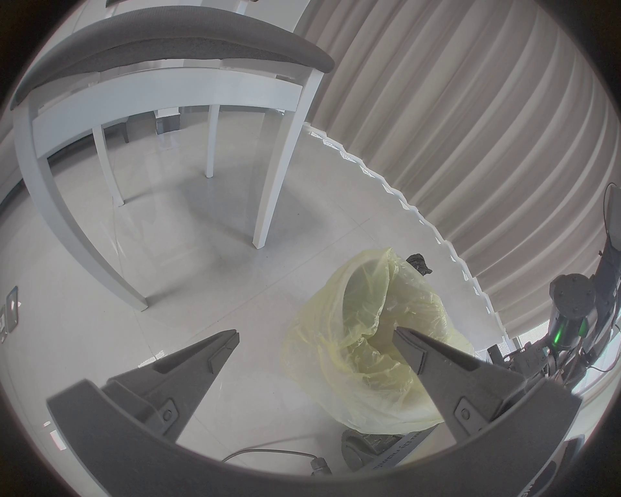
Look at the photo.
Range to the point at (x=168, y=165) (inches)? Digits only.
20.4

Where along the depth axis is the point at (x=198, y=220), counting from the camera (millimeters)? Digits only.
450

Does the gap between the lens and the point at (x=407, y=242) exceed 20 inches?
Yes

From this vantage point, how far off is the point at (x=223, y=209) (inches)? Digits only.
19.9

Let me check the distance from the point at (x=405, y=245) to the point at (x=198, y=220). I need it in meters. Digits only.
0.924

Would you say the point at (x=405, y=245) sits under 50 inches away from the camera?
Yes

